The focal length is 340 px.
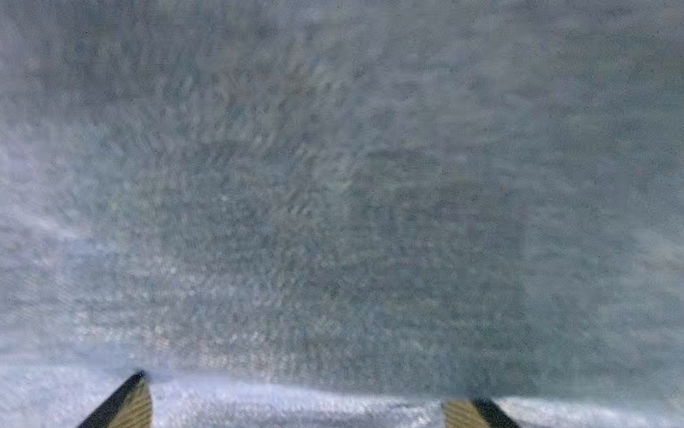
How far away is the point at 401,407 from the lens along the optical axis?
0.103 meters

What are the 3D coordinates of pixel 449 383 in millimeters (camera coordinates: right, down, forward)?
(28, 42, 100)

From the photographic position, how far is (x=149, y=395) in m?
0.089

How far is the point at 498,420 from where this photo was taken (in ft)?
0.270

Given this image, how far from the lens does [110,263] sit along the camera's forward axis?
3.11 inches

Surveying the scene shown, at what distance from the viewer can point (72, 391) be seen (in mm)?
98

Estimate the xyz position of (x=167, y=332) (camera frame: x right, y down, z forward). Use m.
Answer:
(-0.047, 0.029, 0.088)

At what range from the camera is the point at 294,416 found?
4.09 inches

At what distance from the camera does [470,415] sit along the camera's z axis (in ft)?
0.286

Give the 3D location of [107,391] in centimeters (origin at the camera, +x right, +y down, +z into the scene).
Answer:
(-7.0, 5.0, 9.7)

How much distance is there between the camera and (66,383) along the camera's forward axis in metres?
0.096

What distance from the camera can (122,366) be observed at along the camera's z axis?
0.305 feet
